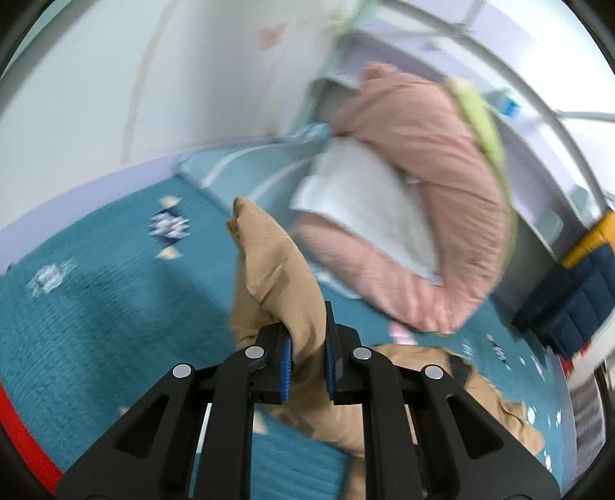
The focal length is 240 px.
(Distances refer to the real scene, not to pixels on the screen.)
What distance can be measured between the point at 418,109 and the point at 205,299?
48.6cm

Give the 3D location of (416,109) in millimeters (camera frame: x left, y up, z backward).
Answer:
(-205, 262, -352)

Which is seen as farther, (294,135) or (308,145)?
(294,135)

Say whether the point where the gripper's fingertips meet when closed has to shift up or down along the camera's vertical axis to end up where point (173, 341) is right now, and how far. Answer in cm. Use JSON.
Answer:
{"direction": "down", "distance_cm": 7.8}

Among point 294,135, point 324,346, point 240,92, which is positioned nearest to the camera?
point 324,346

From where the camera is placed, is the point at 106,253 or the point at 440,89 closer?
the point at 106,253

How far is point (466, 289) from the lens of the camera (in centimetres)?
39.5

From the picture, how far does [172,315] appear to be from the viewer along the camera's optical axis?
0.26 metres

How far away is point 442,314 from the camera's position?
0.41m

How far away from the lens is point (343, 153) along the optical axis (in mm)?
447

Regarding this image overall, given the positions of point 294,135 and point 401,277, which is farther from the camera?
point 294,135

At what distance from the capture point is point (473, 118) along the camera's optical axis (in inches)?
13.78

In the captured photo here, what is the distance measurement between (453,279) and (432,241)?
90 millimetres

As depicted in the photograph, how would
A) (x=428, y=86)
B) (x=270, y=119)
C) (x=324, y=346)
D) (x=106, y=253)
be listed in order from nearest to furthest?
(x=324, y=346) < (x=106, y=253) < (x=428, y=86) < (x=270, y=119)

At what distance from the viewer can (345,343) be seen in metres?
0.08

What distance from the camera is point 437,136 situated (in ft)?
1.16

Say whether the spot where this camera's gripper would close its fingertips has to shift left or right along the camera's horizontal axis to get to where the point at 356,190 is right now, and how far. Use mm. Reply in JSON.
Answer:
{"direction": "right", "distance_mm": 89}

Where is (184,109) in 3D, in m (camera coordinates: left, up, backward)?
(0.246, 0.277, -0.365)

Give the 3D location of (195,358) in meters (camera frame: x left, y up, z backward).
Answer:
(0.133, -0.131, -0.235)

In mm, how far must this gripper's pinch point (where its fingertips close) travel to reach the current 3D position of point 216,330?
202

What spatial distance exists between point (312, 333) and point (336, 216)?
1.046 feet

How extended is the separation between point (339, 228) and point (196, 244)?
249mm

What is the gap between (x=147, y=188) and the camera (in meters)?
0.38

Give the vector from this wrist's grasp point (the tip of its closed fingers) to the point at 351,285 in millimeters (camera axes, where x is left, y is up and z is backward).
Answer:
(-88, -38, -323)

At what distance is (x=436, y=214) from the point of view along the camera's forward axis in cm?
41.6

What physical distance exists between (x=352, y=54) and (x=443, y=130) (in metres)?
0.67

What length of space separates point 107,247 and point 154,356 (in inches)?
7.14
